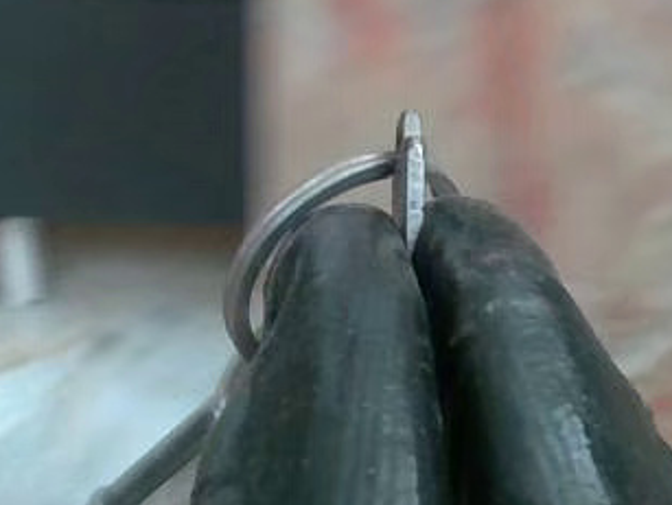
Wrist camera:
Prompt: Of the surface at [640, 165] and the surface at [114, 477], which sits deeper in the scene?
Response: the surface at [114, 477]

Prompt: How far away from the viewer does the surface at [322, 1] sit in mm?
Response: 404 mm

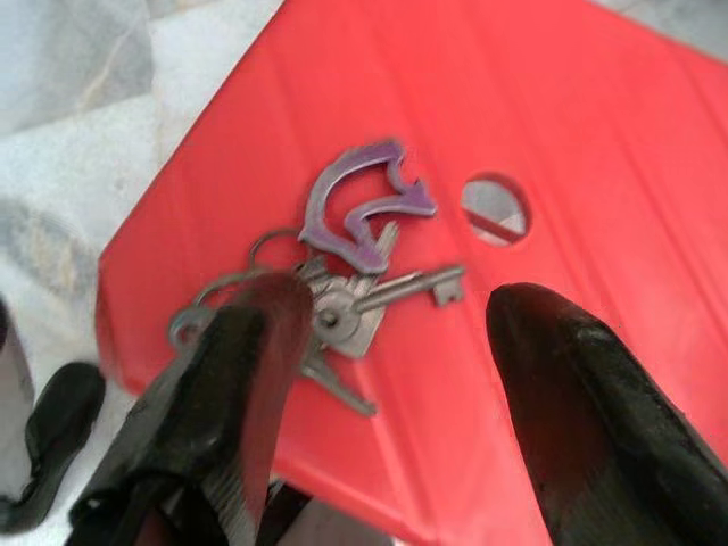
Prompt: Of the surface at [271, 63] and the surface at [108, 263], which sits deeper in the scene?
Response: the surface at [271, 63]

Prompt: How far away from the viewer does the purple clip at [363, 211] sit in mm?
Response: 182 mm

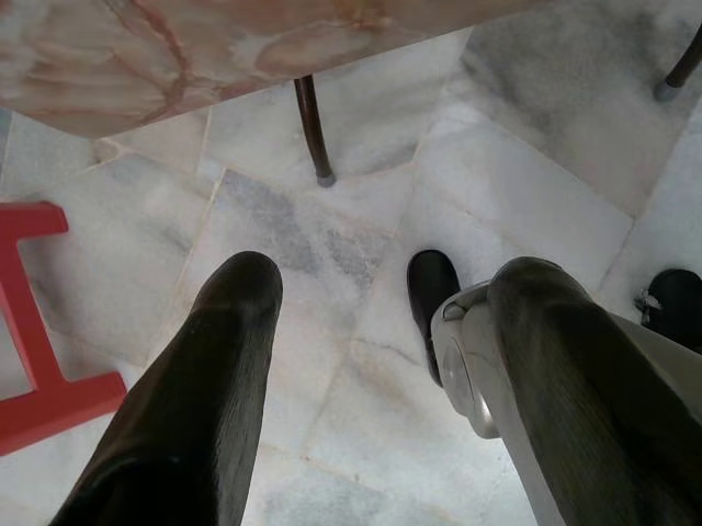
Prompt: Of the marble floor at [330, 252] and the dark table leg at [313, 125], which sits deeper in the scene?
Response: the marble floor

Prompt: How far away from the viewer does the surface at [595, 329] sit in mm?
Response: 71 mm

